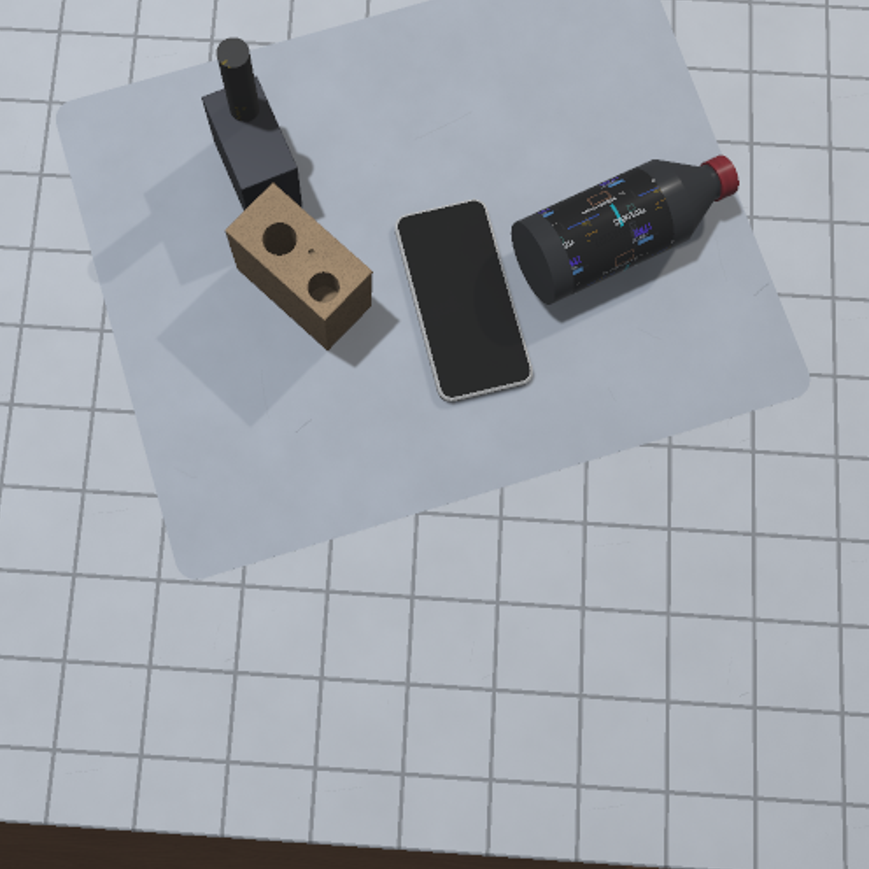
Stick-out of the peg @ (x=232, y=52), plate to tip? 2.7 inches.
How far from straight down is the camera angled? 12°.
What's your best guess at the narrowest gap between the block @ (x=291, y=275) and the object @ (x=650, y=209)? 4.4 inches.
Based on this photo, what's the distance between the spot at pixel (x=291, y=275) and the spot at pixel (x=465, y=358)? 5.7 inches.
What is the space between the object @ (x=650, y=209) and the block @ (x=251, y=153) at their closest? 6.1 inches.
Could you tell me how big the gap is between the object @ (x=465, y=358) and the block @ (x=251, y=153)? 2.8 inches.
